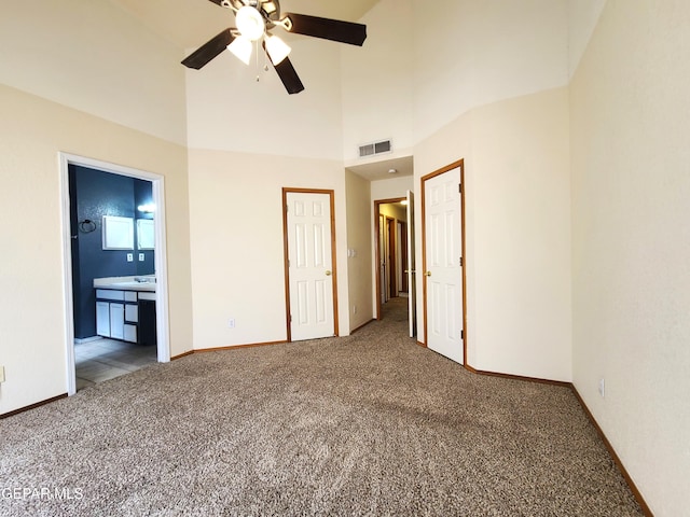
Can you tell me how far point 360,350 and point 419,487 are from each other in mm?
2147

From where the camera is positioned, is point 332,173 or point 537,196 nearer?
point 537,196

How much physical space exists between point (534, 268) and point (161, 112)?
4143mm

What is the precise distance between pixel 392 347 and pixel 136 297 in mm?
3439

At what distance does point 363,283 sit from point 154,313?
3.01 metres

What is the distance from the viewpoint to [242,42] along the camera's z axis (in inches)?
79.3

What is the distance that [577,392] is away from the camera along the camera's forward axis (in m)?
2.37

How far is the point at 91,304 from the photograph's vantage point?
14.3 ft

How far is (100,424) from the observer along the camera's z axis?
2.12 m

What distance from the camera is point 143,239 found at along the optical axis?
5016 millimetres

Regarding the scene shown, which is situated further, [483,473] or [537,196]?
[537,196]

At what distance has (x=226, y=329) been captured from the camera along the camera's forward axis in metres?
3.76

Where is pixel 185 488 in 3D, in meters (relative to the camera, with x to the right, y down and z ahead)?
(-0.80, 1.16, 1.50)

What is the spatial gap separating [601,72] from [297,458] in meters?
2.93

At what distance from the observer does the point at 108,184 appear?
180 inches

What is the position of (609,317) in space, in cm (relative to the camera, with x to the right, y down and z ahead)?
(157, 35, 177)

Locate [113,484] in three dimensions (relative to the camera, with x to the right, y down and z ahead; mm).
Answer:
(-1196, 1168, 1541)

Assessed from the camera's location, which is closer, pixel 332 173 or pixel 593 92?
pixel 593 92

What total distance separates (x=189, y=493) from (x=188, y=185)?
126 inches

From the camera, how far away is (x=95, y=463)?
171cm

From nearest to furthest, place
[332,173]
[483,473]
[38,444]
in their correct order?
[483,473] → [38,444] → [332,173]

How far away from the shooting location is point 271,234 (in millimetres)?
3910

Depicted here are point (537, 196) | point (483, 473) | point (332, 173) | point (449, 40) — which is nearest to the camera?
point (483, 473)
